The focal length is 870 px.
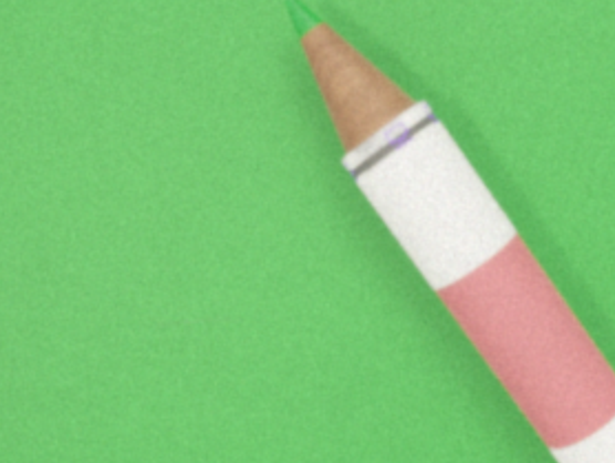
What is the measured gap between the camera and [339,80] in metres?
0.125

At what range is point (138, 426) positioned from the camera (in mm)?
148

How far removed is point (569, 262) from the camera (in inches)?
5.28

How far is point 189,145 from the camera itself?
141 mm

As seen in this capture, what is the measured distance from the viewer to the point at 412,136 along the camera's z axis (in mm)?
122

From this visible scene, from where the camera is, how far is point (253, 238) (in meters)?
0.142

